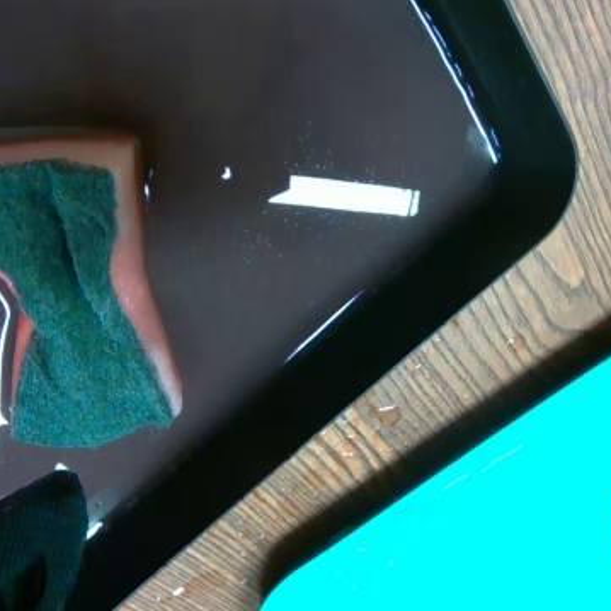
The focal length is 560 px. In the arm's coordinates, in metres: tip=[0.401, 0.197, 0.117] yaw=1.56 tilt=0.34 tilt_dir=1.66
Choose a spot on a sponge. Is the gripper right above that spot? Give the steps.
Sponge: at (33, 199)
Spot straight below the gripper: (241, 271)
Offset right in the picture: about -0.055 m
Offset up in the picture: about 0.037 m
Picture right, in the arm's axes = (cos(yaw), sin(yaw)) = (cos(1.56), sin(1.56)) = (0.011, 1.000)
Picture up, in the arm's axes = (-sin(yaw), cos(yaw)) = (-1.000, 0.011)
Move = offset right * picture right + offset up * picture up = -0.055 * (0.011, 1.000) + 0.037 * (-1.000, 0.011) = (-0.038, -0.055) m
Target = tip + move = (0.401, 0.197) + (-0.038, -0.055) = (0.363, 0.142) m
Distance to move = sqrt((-0.038)^2 + (-0.055)^2) = 0.067 m
Lined up (within 0.02 m)? 0.067 >= 0.02, so no
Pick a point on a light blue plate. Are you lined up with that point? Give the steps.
Light blue plate: at (494, 540)
Spot straight below the gripper: (241, 271)
Offset right in the picture: about 0.129 m
Offset up in the picture: about -0.179 m
Picture right, in the arm's axes = (cos(yaw), sin(yaw)) = (cos(1.56), sin(1.56)) = (0.011, 1.000)
Picture up, in the arm's axes = (-sin(yaw), cos(yaw)) = (-1.000, 0.011)
Move = offset right * picture right + offset up * picture up = 0.129 * (0.011, 1.000) + (-0.179) * (-1.000, 0.011) = (0.180, 0.127) m
Target = tip + move = (0.401, 0.197) + (0.180, 0.127) = (0.581, 0.324) m
Distance to move = sqrt(0.180^2 + 0.127^2) = 0.220 m
Lined up (within 0.02 m)? 0.220 >= 0.02, so no
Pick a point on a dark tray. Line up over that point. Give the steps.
Dark tray: at (376, 91)
Spot straight below the gripper: (241, 271)
Offset right in the picture: about 0.050 m
Offset up in the picture: about 0.061 m
Picture right, in the arm's axes = (cos(yaw), sin(yaw)) = (cos(1.56), sin(1.56)) = (0.011, 1.000)
Picture up, in the arm's axes = (-sin(yaw), cos(yaw)) = (-1.000, 0.011)
Move = offset right * picture right + offset up * picture up = 0.050 * (0.011, 1.000) + 0.061 * (-1.000, 0.011) = (-0.060, 0.051) m
Target = tip + move = (0.401, 0.197) + (-0.060, 0.051) = (0.341, 0.248) m
Distance to move = sqrt((-0.060)^2 + 0.051^2) = 0.079 m
Lined up already (within 0.02 m)? 0.079 >= 0.02, so no
